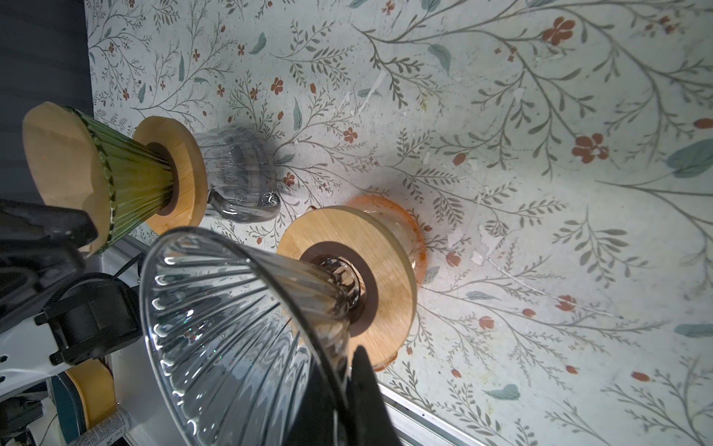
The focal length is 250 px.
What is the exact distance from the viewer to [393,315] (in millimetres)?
145

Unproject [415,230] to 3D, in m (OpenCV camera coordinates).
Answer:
(0.064, 0.011, 0.224)

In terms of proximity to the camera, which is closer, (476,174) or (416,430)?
(476,174)

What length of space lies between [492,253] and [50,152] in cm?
30.4

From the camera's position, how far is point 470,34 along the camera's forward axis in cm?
18.9

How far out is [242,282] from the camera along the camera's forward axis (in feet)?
0.411

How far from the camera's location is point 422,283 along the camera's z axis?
9.26 inches

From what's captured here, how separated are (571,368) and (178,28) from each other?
547 millimetres

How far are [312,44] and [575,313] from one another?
1.024ft

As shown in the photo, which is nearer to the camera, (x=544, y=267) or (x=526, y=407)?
(x=544, y=267)

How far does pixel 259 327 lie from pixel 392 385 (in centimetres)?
19.4

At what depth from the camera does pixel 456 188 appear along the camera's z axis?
0.209 meters

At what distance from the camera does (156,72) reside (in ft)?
1.229

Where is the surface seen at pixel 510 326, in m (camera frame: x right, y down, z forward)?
(0.137, 0.084, 0.206)

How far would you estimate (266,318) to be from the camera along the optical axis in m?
0.142

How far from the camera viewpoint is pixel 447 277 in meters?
0.223

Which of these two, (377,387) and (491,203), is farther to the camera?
(491,203)
